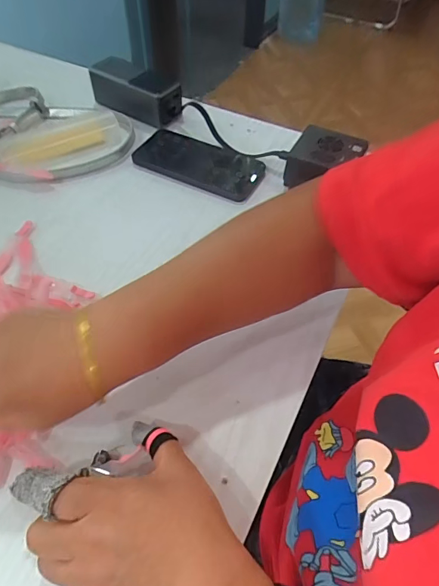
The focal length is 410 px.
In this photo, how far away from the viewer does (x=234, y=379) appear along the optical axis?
0.344 metres

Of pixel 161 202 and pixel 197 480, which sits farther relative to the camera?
pixel 161 202

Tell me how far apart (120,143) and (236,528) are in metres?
0.457

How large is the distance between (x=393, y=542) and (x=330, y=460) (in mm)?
165

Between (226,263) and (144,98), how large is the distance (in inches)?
13.95

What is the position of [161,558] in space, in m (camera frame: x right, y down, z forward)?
(-0.032, 0.144, 0.222)

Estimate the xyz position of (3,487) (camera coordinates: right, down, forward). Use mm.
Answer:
(-153, 137, 288)

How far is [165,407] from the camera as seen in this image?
1.069ft

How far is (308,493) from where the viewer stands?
0.355 m

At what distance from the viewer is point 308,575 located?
0.296 metres

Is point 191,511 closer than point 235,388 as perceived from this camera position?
Yes

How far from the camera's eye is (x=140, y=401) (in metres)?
0.330

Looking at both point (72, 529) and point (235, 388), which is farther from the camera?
point (235, 388)

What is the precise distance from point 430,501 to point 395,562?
3.5 cm

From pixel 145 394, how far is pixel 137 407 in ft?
0.039

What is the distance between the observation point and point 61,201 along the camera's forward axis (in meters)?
0.478

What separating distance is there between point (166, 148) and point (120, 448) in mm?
372

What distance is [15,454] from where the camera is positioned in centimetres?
29.3

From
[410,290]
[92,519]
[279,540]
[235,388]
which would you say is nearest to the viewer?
[92,519]

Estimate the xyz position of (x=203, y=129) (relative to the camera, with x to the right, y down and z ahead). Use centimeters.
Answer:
(-2.0, -20.9, 52.1)

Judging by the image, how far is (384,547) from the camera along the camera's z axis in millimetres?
211

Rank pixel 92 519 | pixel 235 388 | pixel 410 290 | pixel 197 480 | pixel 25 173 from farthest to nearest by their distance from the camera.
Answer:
pixel 25 173 > pixel 235 388 > pixel 410 290 > pixel 197 480 > pixel 92 519

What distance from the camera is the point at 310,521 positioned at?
332 mm
